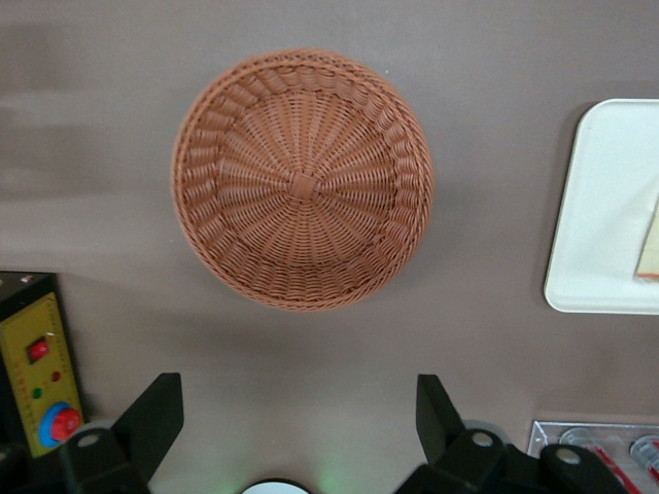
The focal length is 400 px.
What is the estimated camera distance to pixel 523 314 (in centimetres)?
54.2

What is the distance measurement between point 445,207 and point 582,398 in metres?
0.363

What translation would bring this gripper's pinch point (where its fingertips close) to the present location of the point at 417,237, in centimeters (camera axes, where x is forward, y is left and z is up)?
(28.6, -10.8, 6.9)

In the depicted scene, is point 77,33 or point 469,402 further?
point 469,402

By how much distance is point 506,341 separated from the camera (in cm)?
55.6

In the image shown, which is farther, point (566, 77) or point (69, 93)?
point (69, 93)

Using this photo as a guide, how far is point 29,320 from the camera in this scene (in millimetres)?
505

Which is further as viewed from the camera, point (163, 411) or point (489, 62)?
point (489, 62)

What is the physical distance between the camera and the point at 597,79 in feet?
1.453

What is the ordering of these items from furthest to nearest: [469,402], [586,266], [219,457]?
[219,457], [469,402], [586,266]

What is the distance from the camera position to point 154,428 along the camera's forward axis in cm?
12.5

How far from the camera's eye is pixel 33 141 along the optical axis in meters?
0.493

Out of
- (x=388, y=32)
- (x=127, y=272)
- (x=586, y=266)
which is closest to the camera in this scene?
(x=388, y=32)

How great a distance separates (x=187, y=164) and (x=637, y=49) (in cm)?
50.8

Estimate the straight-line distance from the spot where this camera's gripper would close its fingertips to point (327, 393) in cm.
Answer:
46.4

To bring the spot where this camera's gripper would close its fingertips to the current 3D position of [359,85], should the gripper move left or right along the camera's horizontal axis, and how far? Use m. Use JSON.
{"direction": "right", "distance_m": 0.040}

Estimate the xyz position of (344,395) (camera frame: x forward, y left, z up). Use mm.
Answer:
(599, -18, -216)

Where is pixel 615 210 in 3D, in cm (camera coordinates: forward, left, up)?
(48.8, -34.8, 5.2)

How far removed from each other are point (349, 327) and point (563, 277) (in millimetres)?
291

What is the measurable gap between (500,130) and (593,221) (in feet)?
0.553

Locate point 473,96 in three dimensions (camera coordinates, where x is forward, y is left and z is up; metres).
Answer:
(0.454, -0.161, 0.178)

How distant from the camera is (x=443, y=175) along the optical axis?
0.485 meters

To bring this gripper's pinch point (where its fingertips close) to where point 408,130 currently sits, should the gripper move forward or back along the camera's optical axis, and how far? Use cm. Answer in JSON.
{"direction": "forward", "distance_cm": 24.9}

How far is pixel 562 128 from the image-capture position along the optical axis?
0.461 m

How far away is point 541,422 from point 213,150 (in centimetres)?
60.4

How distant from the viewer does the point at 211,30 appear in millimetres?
443

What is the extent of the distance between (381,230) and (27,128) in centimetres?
45.3
